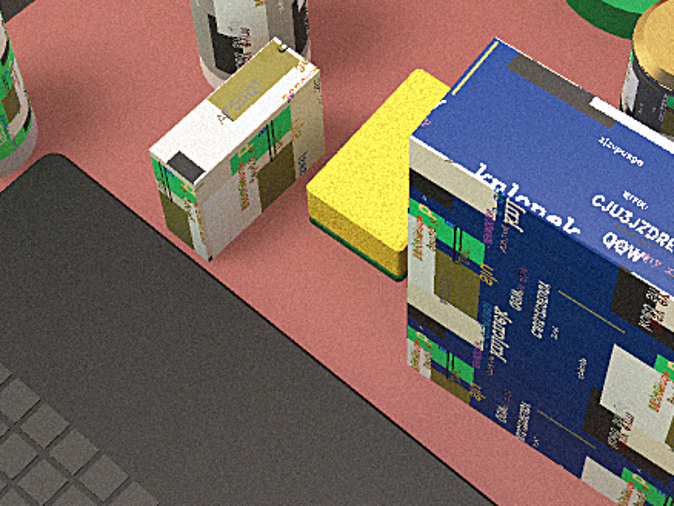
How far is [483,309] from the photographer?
0.727 m

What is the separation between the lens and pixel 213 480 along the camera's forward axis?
794 millimetres

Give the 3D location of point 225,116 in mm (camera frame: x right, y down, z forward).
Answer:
(-51, -63, 810)

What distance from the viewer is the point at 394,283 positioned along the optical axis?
851 millimetres

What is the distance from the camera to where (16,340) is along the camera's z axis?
83.0cm

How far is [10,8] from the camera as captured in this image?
2.085 m

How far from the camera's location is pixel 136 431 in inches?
31.75

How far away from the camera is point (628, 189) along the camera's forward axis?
2.094 feet

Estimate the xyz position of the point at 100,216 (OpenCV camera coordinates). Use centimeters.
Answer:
(-11.4, -1.8, 86.0)

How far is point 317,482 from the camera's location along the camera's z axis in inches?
31.18

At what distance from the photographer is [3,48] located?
0.821 meters
